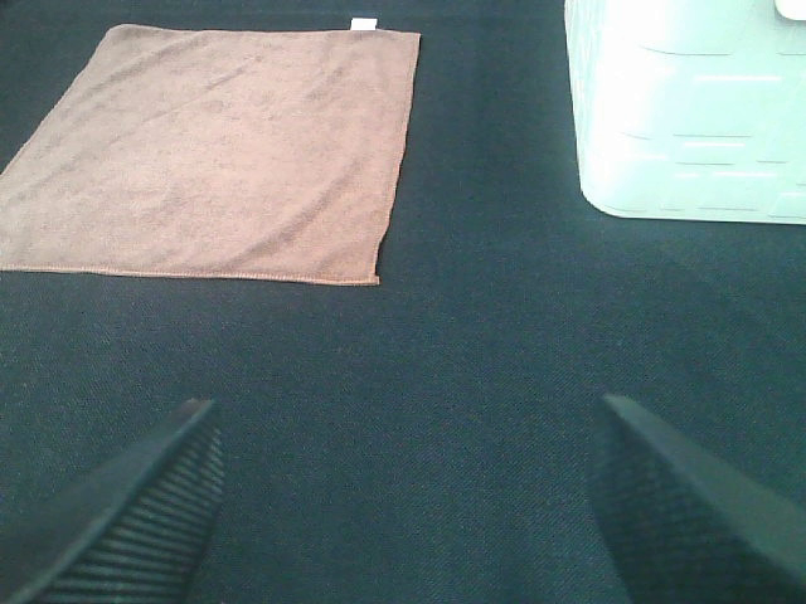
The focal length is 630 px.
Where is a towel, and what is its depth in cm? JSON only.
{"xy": [199, 154], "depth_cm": 52.7}
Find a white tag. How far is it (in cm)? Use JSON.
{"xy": [359, 24], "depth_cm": 63.9}
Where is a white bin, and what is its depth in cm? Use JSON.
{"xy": [689, 87], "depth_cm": 37.5}
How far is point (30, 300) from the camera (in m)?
0.439
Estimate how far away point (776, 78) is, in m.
0.364
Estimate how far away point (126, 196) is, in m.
0.498
